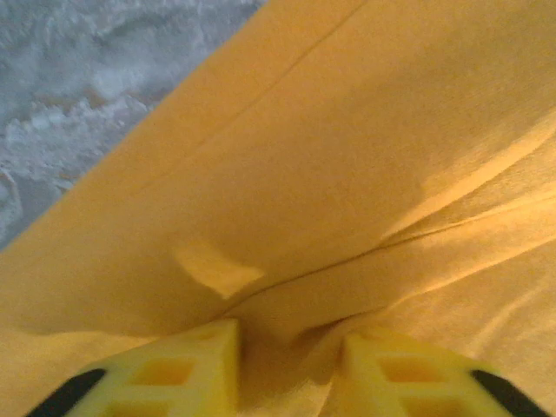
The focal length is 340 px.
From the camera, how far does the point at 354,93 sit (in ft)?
0.266

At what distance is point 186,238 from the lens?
0.087 metres

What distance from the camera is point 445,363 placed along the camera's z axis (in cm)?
6.6

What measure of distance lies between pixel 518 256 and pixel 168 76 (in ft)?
0.334

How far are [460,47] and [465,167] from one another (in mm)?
27

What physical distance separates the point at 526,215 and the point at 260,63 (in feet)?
0.250

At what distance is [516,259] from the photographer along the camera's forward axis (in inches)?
3.43

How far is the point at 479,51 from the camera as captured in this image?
0.077m

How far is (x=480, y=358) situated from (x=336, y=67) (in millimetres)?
84

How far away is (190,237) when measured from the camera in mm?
87

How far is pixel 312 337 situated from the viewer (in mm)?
91

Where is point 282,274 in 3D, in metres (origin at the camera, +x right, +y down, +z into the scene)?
(0.000, 0.017, 0.089)

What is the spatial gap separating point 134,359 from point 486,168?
0.088 m

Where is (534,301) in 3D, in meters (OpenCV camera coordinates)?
(0.065, 0.024, 0.087)

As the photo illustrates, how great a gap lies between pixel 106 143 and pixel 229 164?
1.39 inches

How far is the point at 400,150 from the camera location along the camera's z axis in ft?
0.263

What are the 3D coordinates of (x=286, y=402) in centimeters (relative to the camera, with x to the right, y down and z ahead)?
(0.1, 5.4, 9.5)

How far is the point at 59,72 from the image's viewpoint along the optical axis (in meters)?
0.090
